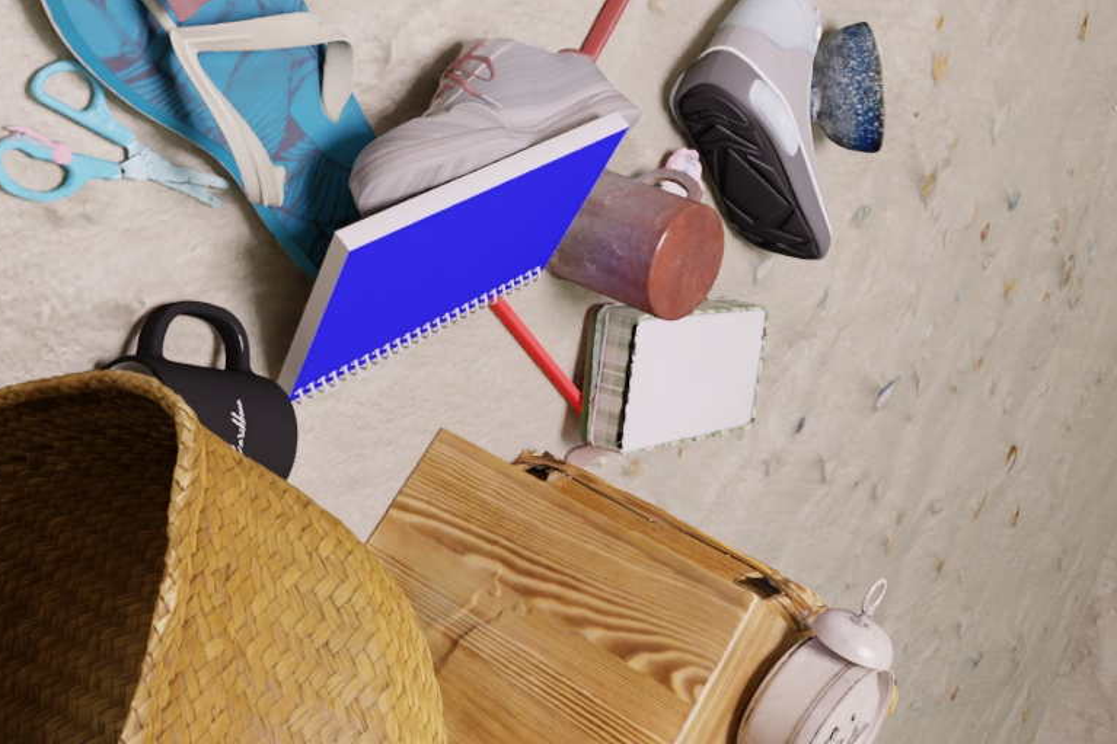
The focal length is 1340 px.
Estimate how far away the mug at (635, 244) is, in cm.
96.8
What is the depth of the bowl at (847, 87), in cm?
115.9
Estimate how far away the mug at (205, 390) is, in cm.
72.0
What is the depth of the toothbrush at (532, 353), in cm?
100.2
